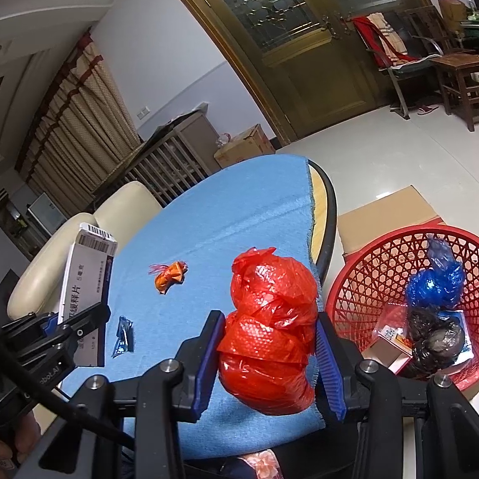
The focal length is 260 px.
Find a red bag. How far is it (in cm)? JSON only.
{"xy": [271, 331], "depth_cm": 9.5}
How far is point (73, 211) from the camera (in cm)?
340.5
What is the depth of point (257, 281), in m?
0.104
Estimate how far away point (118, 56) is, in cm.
194.3
